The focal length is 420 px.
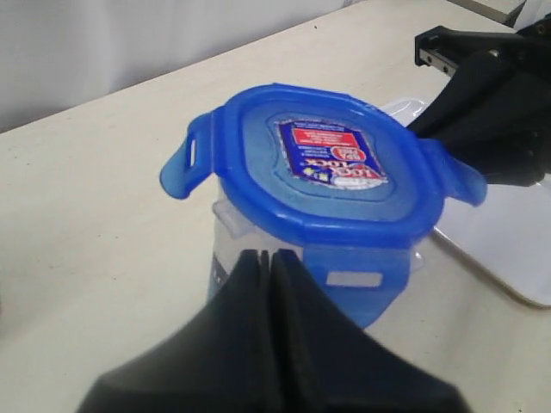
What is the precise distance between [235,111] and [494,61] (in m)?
0.136

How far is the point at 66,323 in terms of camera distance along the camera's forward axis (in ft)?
0.892

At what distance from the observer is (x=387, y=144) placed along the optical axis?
0.558 feet

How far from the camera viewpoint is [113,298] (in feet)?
0.950

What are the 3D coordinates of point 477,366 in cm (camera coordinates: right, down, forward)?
(14.3, 12.7, 30.2)

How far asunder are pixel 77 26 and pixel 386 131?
34.3 cm

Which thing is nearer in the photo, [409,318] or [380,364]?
[380,364]

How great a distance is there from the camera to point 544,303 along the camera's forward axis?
0.353 metres

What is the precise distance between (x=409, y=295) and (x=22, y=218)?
304mm

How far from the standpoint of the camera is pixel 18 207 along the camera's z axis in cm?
33.1

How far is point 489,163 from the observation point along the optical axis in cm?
20.6

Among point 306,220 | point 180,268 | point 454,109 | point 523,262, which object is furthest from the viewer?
point 523,262

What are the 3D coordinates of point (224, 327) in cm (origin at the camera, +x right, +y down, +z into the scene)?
(-0.9, 2.5, 7.5)

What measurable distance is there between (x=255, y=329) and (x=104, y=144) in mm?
368

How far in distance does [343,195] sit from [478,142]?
95 millimetres

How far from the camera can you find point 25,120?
0.409m

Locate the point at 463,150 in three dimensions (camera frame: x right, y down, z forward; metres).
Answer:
(0.089, -0.017, 0.200)

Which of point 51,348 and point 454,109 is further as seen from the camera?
point 51,348

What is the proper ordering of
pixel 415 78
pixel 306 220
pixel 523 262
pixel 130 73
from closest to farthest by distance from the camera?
pixel 306 220
pixel 523 262
pixel 130 73
pixel 415 78

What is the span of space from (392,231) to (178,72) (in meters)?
0.443

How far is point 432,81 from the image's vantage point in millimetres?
628

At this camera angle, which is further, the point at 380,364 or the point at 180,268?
the point at 180,268

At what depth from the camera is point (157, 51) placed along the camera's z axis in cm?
49.2
